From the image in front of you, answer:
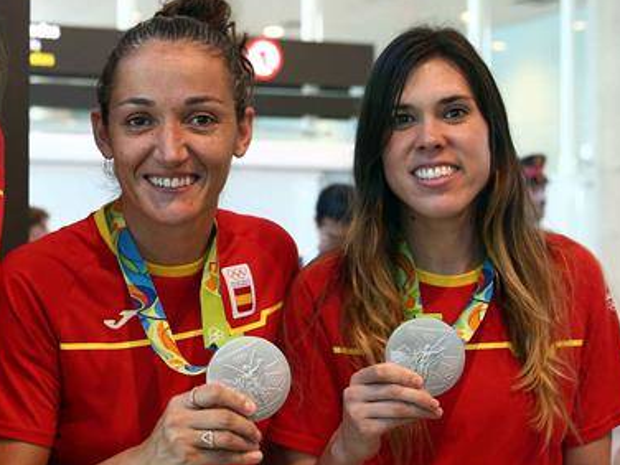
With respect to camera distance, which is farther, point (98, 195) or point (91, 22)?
point (91, 22)

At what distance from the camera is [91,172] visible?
10.2 meters

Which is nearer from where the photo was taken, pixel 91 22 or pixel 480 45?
pixel 480 45

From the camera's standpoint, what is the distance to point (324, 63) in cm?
908

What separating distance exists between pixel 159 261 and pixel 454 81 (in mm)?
683

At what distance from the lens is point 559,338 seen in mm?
2296

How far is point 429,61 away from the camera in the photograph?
2.30 metres

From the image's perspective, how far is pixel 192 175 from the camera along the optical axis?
2.02m

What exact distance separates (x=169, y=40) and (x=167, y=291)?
456mm

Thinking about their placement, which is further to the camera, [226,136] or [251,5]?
[251,5]

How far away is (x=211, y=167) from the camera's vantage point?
2038mm

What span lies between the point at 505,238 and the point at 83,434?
0.92 metres

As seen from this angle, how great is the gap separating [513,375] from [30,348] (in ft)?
2.96

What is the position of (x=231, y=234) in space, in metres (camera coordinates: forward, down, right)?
(2.25, 0.00, -0.15)

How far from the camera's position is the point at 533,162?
6.33 meters

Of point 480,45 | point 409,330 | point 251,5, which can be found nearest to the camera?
point 409,330

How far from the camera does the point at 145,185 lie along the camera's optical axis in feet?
6.64

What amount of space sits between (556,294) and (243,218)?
0.64m

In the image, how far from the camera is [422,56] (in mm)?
2302

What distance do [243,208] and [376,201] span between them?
8.46m

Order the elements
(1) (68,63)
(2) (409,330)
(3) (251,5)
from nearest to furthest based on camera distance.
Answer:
(2) (409,330), (1) (68,63), (3) (251,5)

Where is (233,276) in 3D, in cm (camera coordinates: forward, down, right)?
(216, 8, -14)

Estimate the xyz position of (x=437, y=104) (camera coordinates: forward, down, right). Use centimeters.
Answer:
(227, -25, 25)
